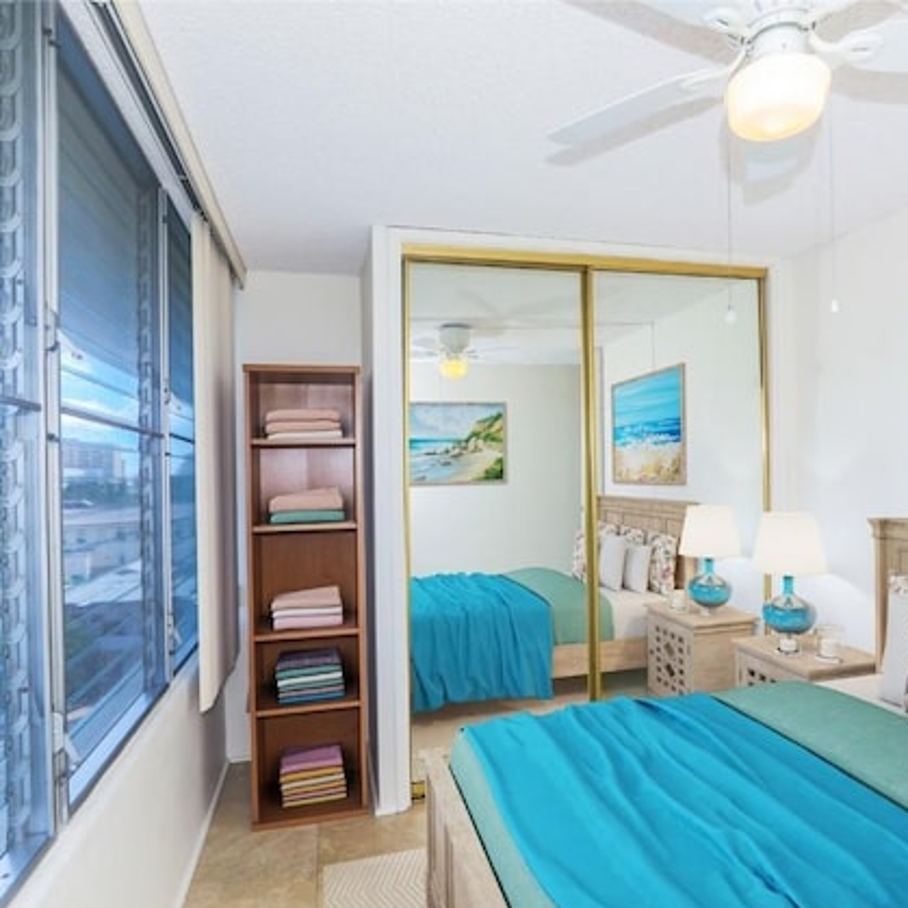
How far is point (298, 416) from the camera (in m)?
2.871
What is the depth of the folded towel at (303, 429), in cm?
286.5
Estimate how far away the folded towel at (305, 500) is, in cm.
289.1
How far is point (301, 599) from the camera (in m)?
2.891
